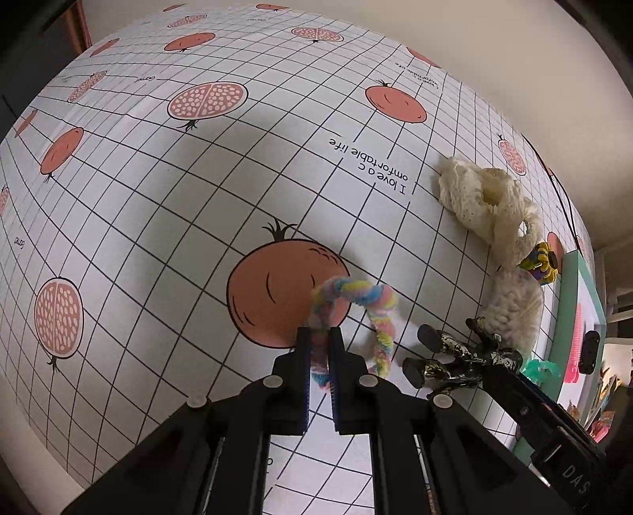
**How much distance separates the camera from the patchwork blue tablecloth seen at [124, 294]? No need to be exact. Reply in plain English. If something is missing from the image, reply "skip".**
skip

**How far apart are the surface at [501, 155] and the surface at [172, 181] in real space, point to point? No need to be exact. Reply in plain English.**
~35 cm

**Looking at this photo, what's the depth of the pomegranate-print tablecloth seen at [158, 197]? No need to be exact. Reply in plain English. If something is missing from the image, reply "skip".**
13 cm.

